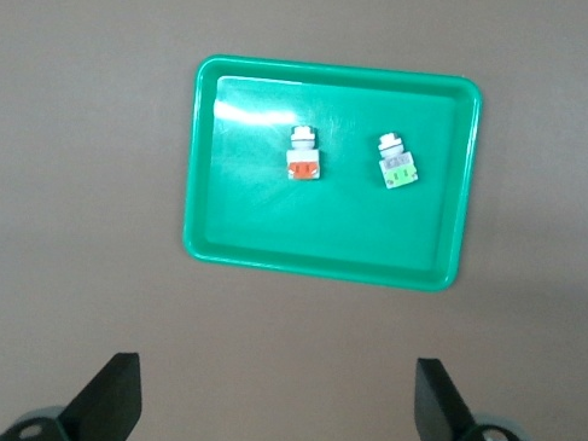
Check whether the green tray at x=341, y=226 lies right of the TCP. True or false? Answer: True.
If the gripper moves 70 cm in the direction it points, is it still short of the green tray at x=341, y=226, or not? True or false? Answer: False.
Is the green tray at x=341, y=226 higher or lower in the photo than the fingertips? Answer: Higher.
